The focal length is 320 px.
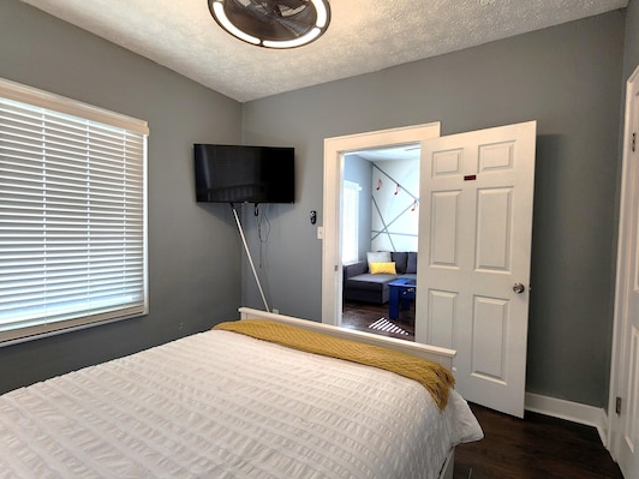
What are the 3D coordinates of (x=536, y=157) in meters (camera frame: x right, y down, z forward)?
(1.48, -0.56, 2.13)

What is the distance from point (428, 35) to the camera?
2.18m

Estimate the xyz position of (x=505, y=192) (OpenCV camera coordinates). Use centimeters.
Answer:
(124, -31, 210)

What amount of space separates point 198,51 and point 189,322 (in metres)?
2.28

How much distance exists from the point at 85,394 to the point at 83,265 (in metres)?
1.38

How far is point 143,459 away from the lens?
0.92m

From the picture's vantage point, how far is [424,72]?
8.22 ft

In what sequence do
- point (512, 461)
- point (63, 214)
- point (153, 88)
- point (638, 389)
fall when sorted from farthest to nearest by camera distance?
point (153, 88), point (63, 214), point (512, 461), point (638, 389)

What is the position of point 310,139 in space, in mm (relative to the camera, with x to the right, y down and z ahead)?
(-79, -962, 3099)

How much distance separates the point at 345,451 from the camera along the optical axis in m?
0.91

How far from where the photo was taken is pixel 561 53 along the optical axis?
202 cm

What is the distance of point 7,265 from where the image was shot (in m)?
2.00

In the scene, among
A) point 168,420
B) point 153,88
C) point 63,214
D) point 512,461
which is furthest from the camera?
point 153,88

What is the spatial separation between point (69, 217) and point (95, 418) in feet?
5.41

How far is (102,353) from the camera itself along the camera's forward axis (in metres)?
2.46

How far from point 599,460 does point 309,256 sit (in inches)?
94.9

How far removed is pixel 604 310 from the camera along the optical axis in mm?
1955

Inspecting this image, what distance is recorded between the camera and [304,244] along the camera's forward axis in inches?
125

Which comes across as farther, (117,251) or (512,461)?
(117,251)

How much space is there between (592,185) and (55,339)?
363cm

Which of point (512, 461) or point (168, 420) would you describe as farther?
point (512, 461)

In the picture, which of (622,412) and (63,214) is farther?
(63,214)

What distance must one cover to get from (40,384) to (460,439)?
5.79 ft
